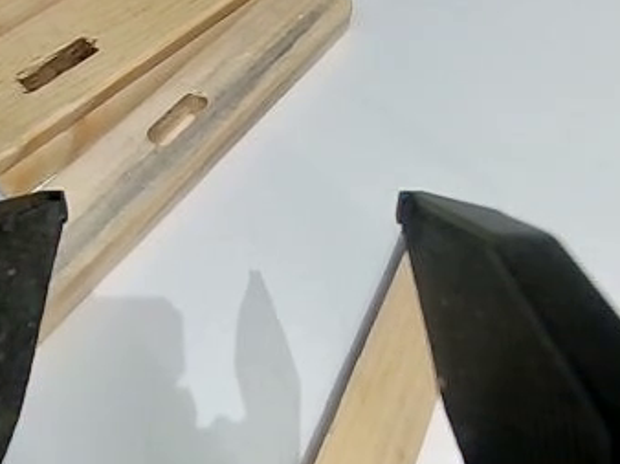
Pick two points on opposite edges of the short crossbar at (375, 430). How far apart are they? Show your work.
True size ≈ 2.4 cm
Opposite edges: (330, 412), (420, 448)
Size in pixels = √((420 - 330)² + (448 - 412)²) = 97 px
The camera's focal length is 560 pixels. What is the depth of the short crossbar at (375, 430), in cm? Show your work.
Distance = focal length · true size / size in pixels = 560 · 2.4 / 97 = 13.9 cm
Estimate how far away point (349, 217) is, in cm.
19.0
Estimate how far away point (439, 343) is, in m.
0.09
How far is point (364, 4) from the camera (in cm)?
25.4
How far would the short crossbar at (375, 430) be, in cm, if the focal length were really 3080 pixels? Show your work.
Distance = focal length · true size / size in pixels = 3080 · 2.4 / 97 = 76.2 cm
